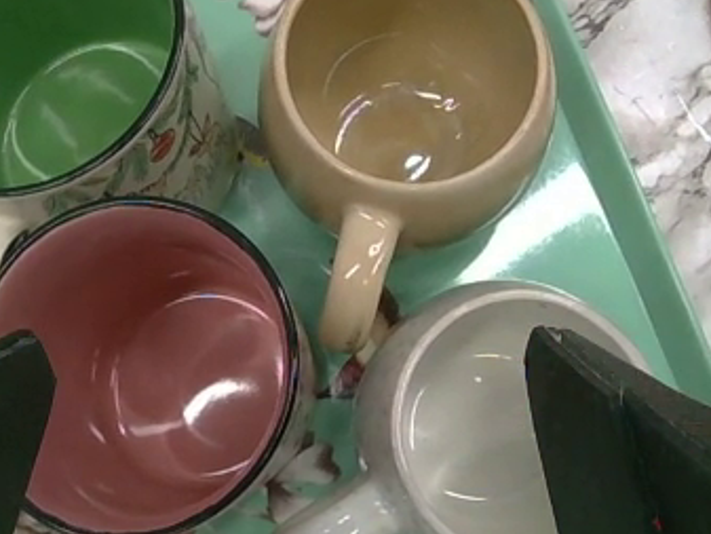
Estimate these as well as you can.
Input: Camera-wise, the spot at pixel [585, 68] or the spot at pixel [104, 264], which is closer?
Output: The spot at pixel [104, 264].
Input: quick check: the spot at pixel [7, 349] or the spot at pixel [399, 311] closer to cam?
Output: The spot at pixel [7, 349].
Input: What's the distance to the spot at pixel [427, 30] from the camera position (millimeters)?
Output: About 299 mm.
